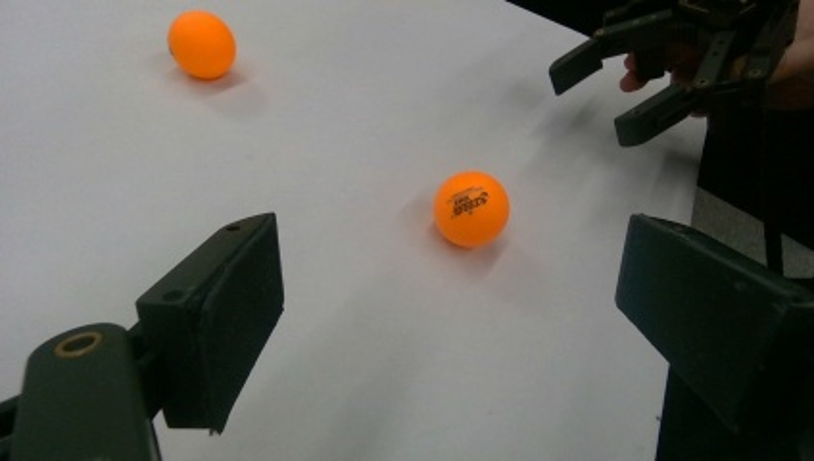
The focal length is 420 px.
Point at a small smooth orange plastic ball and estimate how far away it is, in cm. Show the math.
Location: (471, 206)
Endpoints: (434, 209), (509, 209)
Size in pixels = 509 − 434 = 75 px
Real size ≈ 3.8 cm
Depth = focal length × real size ÷ size in pixels = 420 × 3.8 ÷ 75 = 21.3 cm
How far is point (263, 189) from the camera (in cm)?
22.8
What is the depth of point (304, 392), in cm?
16.4
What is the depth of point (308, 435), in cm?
15.5
